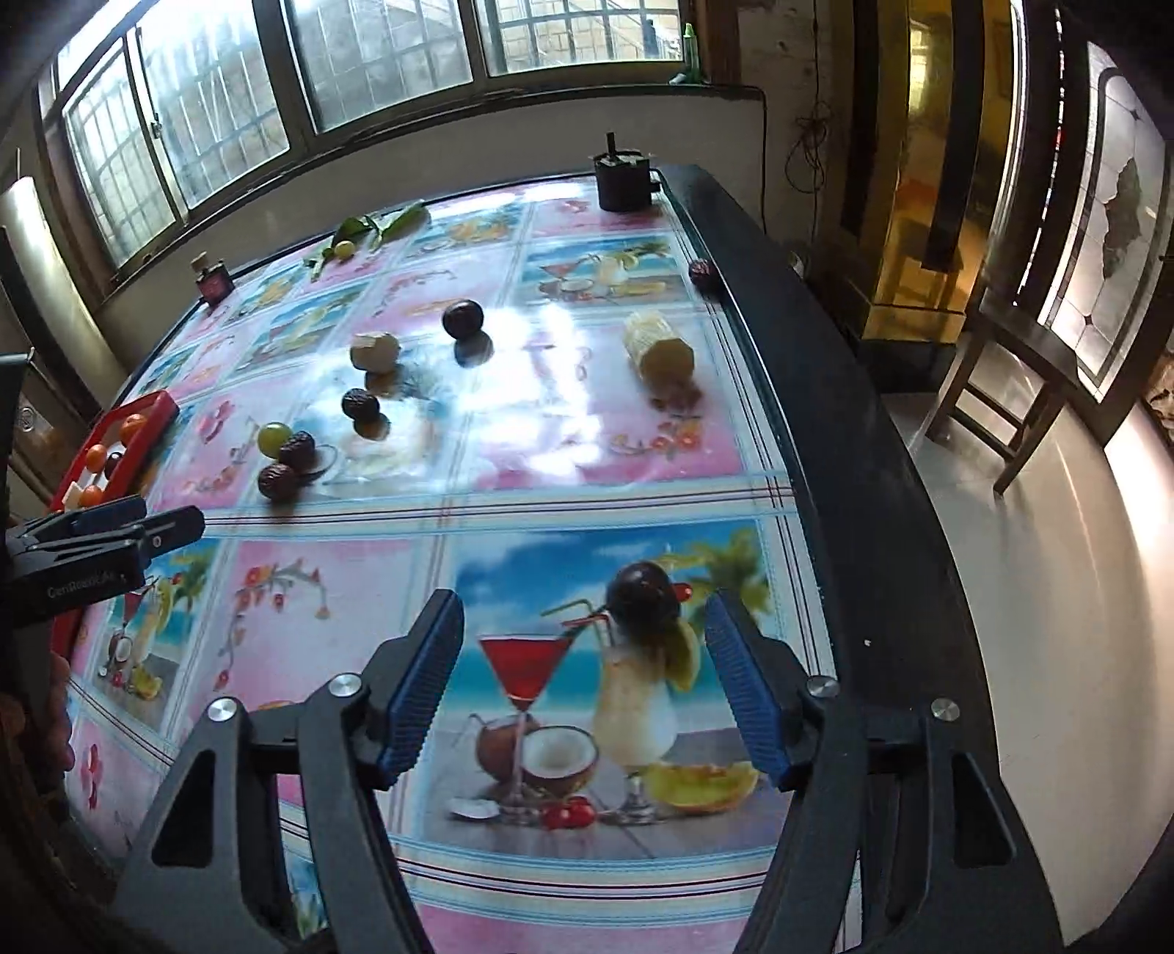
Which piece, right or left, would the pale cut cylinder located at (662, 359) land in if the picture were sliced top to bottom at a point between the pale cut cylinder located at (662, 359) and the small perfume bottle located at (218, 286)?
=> right
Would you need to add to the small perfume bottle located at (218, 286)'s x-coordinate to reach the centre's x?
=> yes
